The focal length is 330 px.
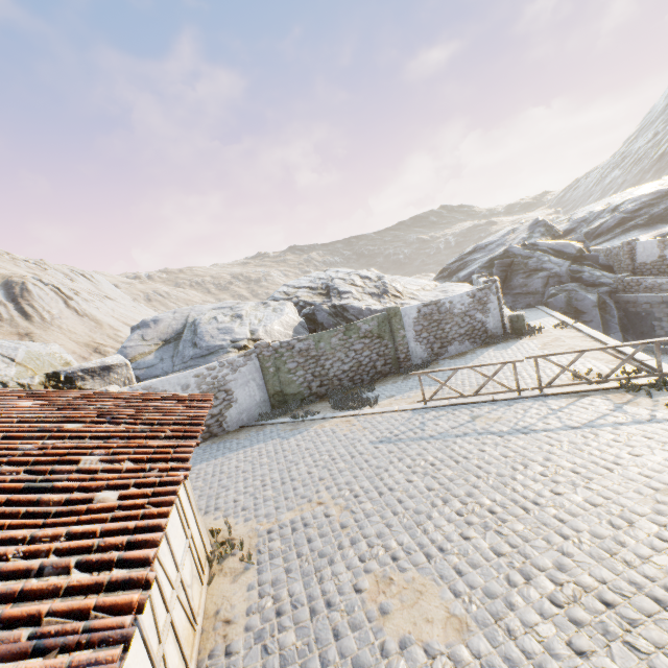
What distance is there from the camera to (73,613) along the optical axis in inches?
73.2

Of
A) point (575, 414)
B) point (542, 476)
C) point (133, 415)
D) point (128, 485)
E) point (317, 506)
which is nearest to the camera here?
point (128, 485)

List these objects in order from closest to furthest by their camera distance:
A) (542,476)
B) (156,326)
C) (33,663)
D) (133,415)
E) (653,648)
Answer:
(33,663)
(653,648)
(133,415)
(542,476)
(156,326)

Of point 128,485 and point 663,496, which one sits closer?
point 128,485

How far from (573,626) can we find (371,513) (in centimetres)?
357

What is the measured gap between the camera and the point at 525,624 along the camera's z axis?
13.7 feet

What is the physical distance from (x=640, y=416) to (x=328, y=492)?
7568 mm

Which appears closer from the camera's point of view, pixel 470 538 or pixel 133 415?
pixel 133 415

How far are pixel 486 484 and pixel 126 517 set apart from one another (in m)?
6.56

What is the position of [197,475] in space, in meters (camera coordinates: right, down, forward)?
(-4.34, 4.50, 10.63)

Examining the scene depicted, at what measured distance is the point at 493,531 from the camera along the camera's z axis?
5.67 metres

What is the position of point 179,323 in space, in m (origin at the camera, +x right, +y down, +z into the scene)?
(-8.87, -0.63, 19.11)

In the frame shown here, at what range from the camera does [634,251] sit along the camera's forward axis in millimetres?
20750

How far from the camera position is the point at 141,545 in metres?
2.44

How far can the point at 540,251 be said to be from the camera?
82.8 feet

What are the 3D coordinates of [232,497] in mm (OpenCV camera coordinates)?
(-2687, 4314, 8820)

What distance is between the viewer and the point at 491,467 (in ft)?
24.3

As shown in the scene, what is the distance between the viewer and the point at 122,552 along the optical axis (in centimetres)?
233

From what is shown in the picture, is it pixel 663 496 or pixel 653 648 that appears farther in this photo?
pixel 663 496

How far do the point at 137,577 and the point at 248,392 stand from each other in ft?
41.1

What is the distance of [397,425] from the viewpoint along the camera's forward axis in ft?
34.9

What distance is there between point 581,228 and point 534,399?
29776mm

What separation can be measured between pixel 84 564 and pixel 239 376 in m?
12.2
